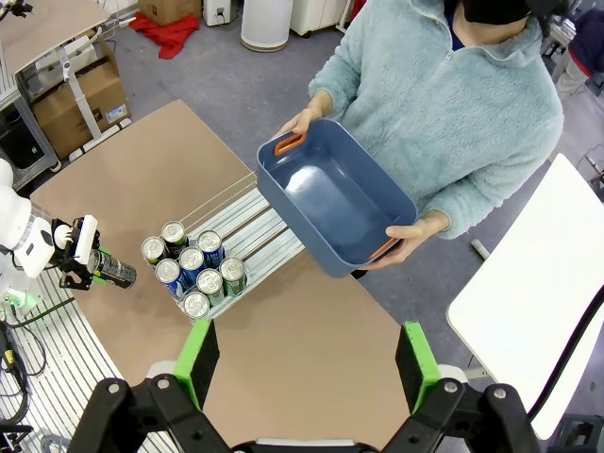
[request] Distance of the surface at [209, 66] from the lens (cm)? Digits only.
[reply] 233.0
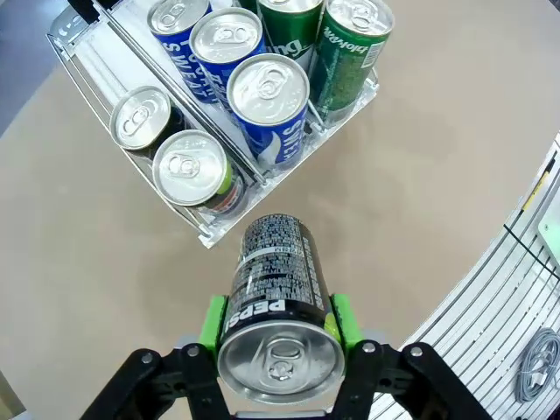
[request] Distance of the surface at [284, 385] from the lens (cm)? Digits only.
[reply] 11.0
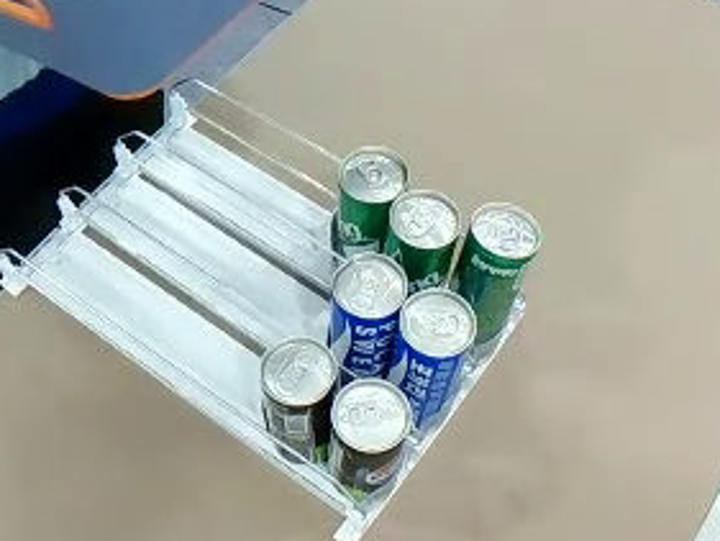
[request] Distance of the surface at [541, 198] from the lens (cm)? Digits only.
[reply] 84.4
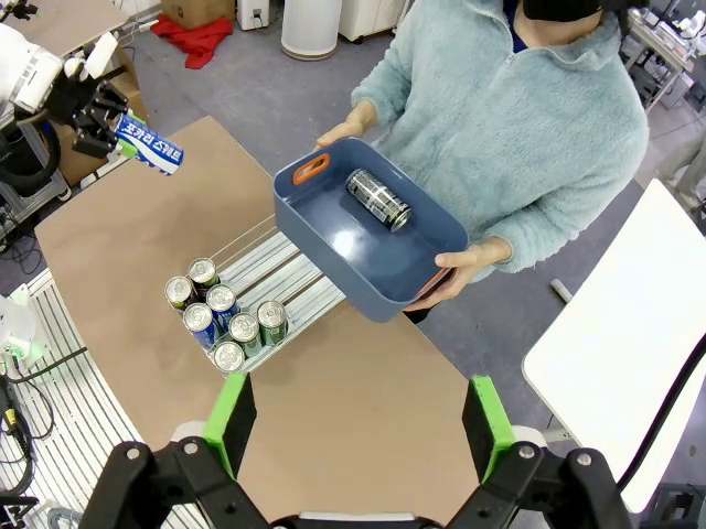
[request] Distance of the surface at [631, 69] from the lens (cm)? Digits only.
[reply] 311.8
